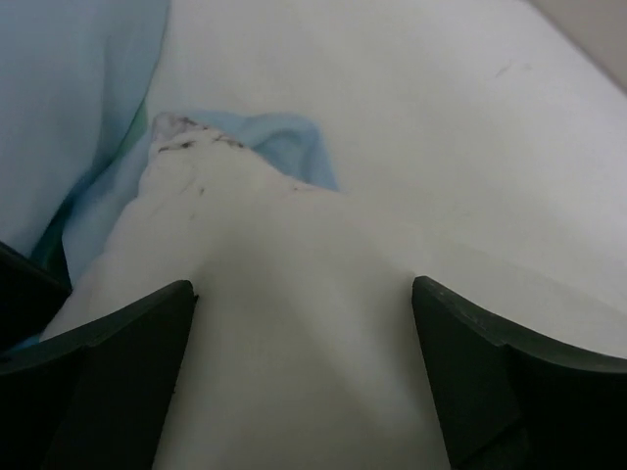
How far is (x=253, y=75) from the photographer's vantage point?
350 mm

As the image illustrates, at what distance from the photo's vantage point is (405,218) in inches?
12.17

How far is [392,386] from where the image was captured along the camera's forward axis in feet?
0.444

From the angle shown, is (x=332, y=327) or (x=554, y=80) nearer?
(x=332, y=327)

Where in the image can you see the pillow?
[294,392]

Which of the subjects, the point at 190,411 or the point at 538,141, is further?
the point at 538,141

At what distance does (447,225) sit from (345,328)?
0.194 metres

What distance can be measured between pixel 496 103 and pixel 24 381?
1.206 ft

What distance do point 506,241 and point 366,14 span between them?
0.245 meters

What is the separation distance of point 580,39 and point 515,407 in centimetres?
38.2

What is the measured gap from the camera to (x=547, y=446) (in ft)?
0.213

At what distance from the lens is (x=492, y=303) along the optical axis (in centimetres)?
28.6

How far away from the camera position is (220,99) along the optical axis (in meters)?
0.345

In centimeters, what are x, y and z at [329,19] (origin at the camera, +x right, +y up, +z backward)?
(1.3, 20.6, -36.3)

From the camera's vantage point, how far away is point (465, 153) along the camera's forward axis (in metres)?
0.322

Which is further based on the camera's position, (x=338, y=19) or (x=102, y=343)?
(x=338, y=19)

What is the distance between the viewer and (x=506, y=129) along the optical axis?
32.7cm

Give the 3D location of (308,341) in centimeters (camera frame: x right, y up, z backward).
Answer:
(-0.3, -3.7, -13.9)
